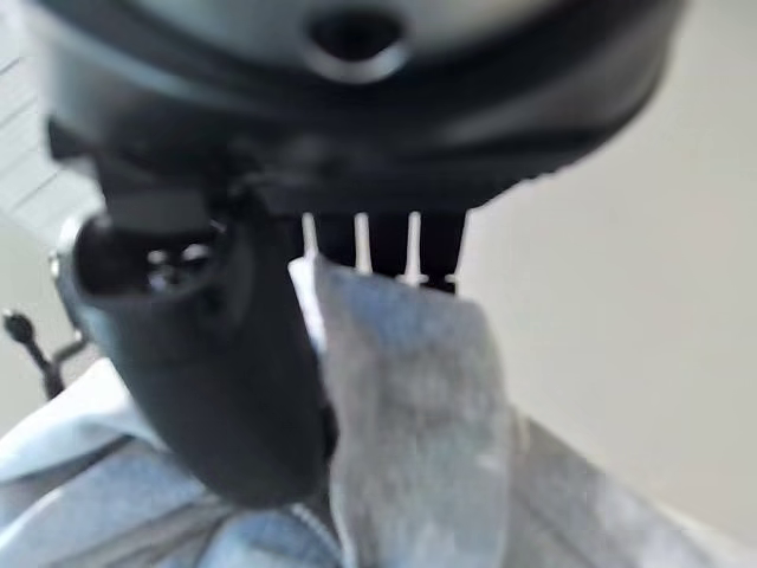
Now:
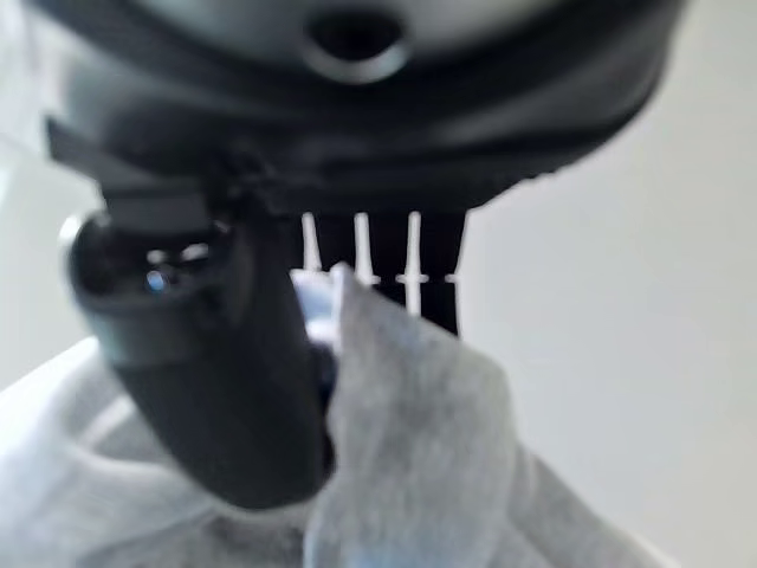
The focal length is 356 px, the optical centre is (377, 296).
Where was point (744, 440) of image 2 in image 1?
out of view
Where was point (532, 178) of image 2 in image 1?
on the gripper
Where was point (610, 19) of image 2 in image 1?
on the gripper
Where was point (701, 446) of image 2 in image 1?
out of view
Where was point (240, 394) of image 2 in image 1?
on the gripper
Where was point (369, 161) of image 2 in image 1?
on the gripper
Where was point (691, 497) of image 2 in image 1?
out of view
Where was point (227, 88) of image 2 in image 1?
on the gripper
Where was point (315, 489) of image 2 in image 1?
on the gripper
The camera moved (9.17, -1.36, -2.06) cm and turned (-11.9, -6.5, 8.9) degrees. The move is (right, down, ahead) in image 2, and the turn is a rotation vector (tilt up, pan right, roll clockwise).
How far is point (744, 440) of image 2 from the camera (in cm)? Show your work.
In image 1: out of view, so can't triangulate
Depth by eye ≈ 36.7 cm
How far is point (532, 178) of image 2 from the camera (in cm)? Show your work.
In image 1: it moves with the camera, so can't triangulate
Depth by eye ≈ 6.5 cm
